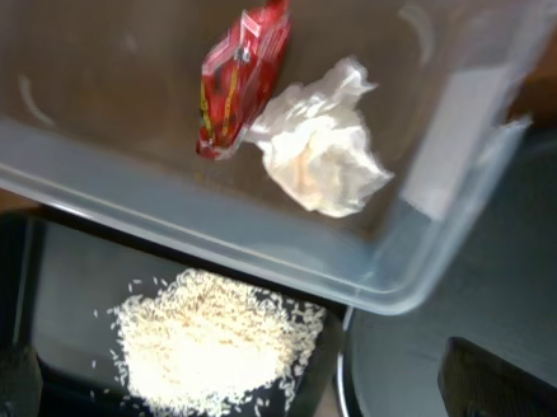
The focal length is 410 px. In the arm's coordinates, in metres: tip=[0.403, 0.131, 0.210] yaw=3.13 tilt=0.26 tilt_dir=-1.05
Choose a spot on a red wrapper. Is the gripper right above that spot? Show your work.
Red wrapper: pixel (243, 61)
Going straight down, the gripper lands at: (281, 195)
Offset right in the picture ≈ -0.023 m
Offset up in the picture ≈ 0.087 m
Picture right, in the arm's axes = (cos(yaw), sin(yaw)) = (cos(3.13), sin(3.13)) = (-1.000, 0.012)
Picture up, in the arm's axes = (-sin(yaw), cos(yaw)) = (-0.012, -1.000)
Move = offset right × picture right + offset up × picture up = -0.023 × (-1.000, 0.012) + 0.087 × (-0.012, -1.000) = (0.022, -0.087) m
Goal = tip + move = (0.403, 0.131) + (0.022, -0.087) = (0.425, 0.044) m
Length of the move = √(0.022² + (-0.087)²) = 0.090 m
Lined up (within 0.02 m)? 0.090 ≥ 0.02, so no
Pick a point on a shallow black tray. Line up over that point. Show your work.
Shallow black tray: pixel (65, 263)
Going straight down, the gripper lands at: (281, 195)
Offset right in the picture ≈ -0.175 m
Offset up in the picture ≈ -0.064 m
Picture right, in the arm's axes = (cos(yaw), sin(yaw)) = (cos(3.13), sin(3.13)) = (-1.000, 0.012)
Picture up, in the arm's axes = (-sin(yaw), cos(yaw)) = (-0.012, -1.000)
Move = offset right × picture right + offset up × picture up = -0.175 × (-1.000, 0.012) + (-0.064) × (-0.012, -1.000) = (0.176, 0.062) m
Goal = tip + move = (0.403, 0.131) + (0.176, 0.062) = (0.579, 0.193) m
Length of the move = √(0.176² + 0.062²) = 0.187 m
Lined up before the move (within 0.02 m)? 0.187 ≥ 0.02, so no
